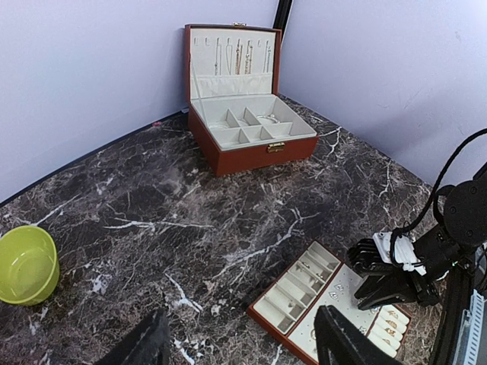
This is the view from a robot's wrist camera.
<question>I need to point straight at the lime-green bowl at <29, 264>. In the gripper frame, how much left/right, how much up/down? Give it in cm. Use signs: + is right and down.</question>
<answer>[-29.7, 12.9]</answer>
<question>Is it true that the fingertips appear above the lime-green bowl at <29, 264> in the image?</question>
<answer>no</answer>
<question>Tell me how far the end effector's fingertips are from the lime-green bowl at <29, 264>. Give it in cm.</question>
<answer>35.3</answer>
